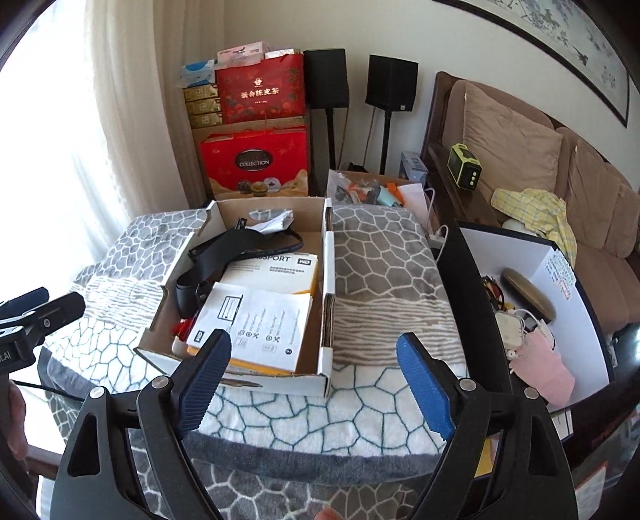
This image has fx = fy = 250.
does the spot at column 195, row 369 sit closer to the lens than the spot at column 308, row 119 does
Options: No | Yes
Answer:
Yes
How far from the camera would you say the spot at column 426, row 325 is?
Options: 0.471 meters | 0.146 meters | 0.845 meters | 0.262 meters
Answer:
0.262 meters
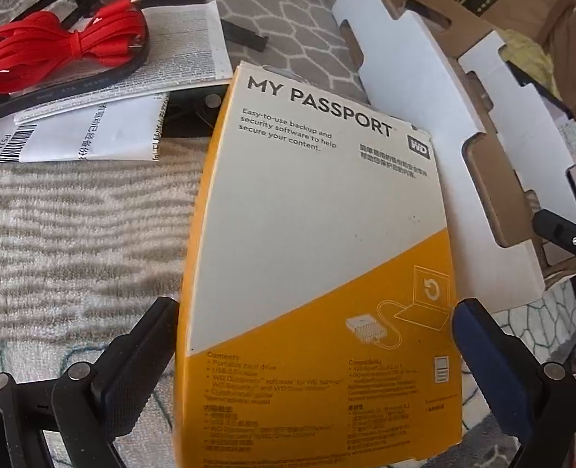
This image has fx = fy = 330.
does the spot at column 346, row 423 sit closer to the lens than the spot at column 545, row 0 does
Options: No | Yes
Answer:
Yes
How far from the camera would you say the spot at column 236, row 397 is?
Options: 0.042 meters | 0.079 meters | 0.148 meters
Answer:
0.079 meters
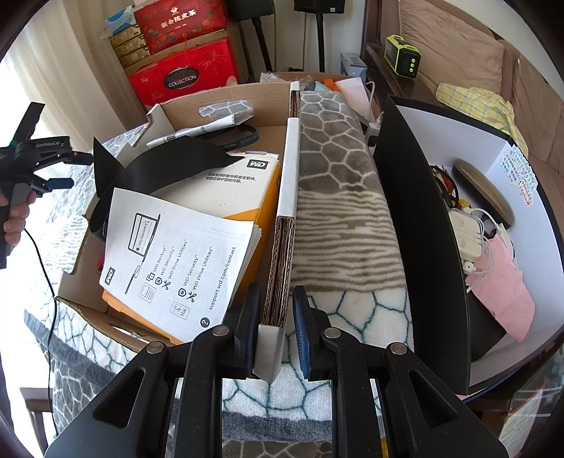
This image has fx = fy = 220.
does the spot at column 448, row 194 sit closer to the lens than the spot at column 111, row 221 does
Options: No | Yes
Answer:
No
How far from the camera would you say the spot at column 289, row 366 is?
Options: 0.058 meters | 0.027 meters | 0.126 meters
Answer:
0.126 meters
